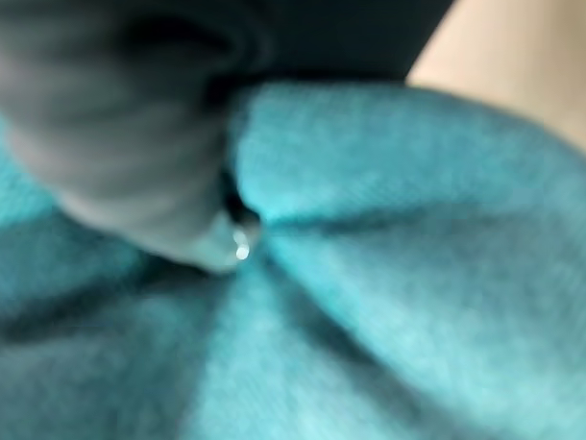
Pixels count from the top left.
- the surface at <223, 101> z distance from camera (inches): 2.9
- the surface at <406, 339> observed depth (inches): 2.9
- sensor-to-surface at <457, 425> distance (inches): 3.0
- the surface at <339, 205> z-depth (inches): 3.1
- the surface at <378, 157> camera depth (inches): 3.0
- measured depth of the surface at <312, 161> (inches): 3.1
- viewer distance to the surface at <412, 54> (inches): 3.1
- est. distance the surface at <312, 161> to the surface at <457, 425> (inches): 3.0
